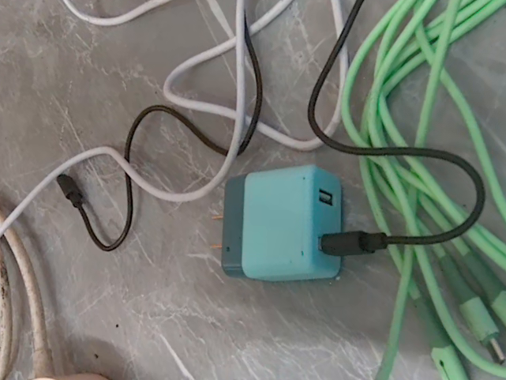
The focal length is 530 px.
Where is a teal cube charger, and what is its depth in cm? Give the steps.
Position in the image: (283, 207)
Opposite edges: (223, 223), (342, 223)
Span in pixels = 342 - 223 = 119 px
Actual span ~ 4.9 cm
Depth = focal length * actual span / span in pixels = 530 * 4.9 / 119 = 21.8 cm
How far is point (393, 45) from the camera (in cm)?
20.3
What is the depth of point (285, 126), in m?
0.247
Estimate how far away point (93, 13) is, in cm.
34.8
